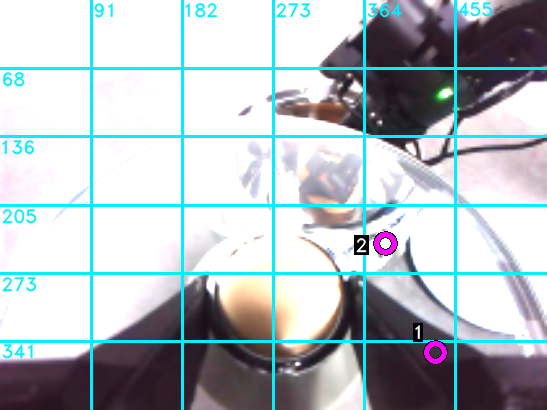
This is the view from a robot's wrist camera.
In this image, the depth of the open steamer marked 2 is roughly 42.2 cm.
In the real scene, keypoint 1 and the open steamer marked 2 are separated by 35.3 cm, point to point.
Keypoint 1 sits 7.9 cm from the camera.
